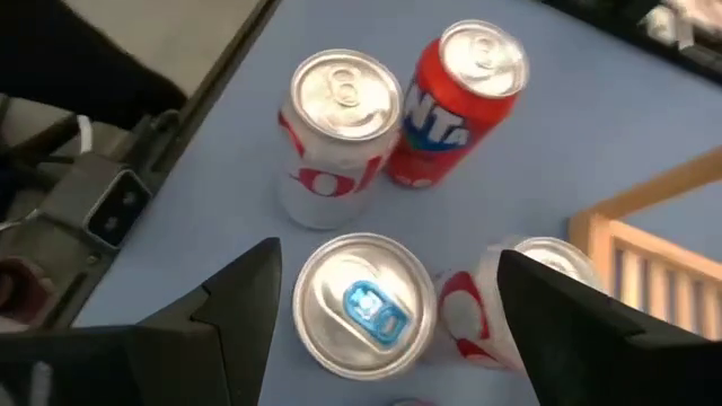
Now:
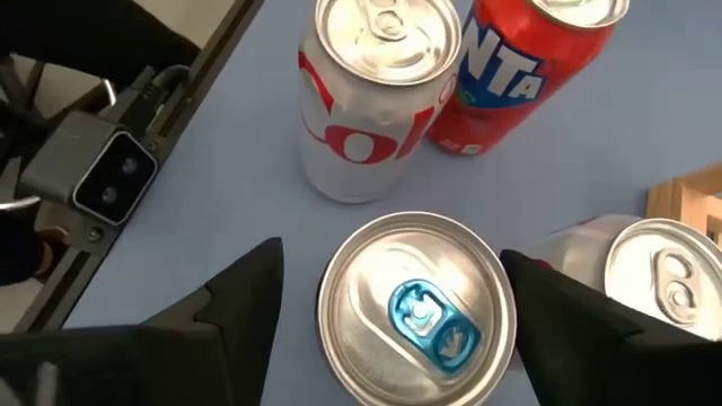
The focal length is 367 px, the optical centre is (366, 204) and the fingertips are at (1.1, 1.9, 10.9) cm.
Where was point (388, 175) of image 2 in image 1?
[349, 205]
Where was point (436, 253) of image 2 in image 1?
[378, 262]
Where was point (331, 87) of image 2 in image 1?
[303, 140]
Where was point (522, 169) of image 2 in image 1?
[464, 199]
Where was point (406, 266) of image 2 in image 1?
[356, 271]
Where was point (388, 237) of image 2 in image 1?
[344, 251]
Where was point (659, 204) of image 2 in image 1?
[577, 228]
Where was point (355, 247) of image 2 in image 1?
[320, 259]
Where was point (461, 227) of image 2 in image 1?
[397, 244]
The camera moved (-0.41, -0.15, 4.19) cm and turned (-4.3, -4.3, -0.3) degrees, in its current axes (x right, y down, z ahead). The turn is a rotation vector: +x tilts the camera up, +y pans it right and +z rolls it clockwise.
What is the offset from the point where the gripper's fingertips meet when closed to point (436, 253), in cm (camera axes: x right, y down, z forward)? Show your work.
In image 1: (378, 262)
Lens distortion: small
With the camera's turn undone = (378, 262) rotated by (4.3, 4.3, 0.3) degrees = (405, 234)
Shift in x = 405 - 436 = -31 px
Pixels from centre = 405 - 366 = 39 px
Depth = (focal length * move right - pixels from centre * move ahead) / shift = (367 * (-0.41) - 39 * 4.19) / (-31) = (-150.47 - 163.41) / (-31) = -313.88 / (-31) = 10.1 cm
Right of the camera = (x - centre x) * depth / focal length = (436 - 366) * 10.1 / 367 = 1.9 cm
Down from the camera = (y - centre y) * depth / focal length = (253 - 204) * 10.1 / 367 = 1.3 cm
From the fingertips = (right, down, depth) - fingertips = (1.9, 1.3, 10.1) - (1.1, 1.9, 10.9) = (0.8, -0.6, -0.8) cm
Between the fingers? yes
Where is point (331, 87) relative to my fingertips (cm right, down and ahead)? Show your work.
In image 1: (303, 140)
Lens distortion: small
With the camera's turn undone = (303, 140) rotated by (4.3, 4.3, 0.3) degrees = (331, 112)
Shift in y = 112 - 87 = 25 px
Pixels from centre = 112 - 204 = -92 px
Depth = (focal length * move down - pixels from centre * move ahead) / shift = (367 * (-0.15) - (-92) * 4.19) / 25 = (-55.05 - (-385.48)) / 25 = 330.43 / 25 = 13.2 cm
Right of the camera = (x - centre x) * depth / focal length = (331 - 366) * 13.2 / 367 = -1.3 cm
Down from the camera = (y - centre y) * depth / focal length = (87 - 204) * 13.2 / 367 = -4.2 cm
From the fingertips = (right, down, depth) - fingertips = (-1.3, -4.2, 13.2) - (1.1, 1.9, 10.9) = (-2.4, -6.1, 2.3) cm
Between the fingers? no
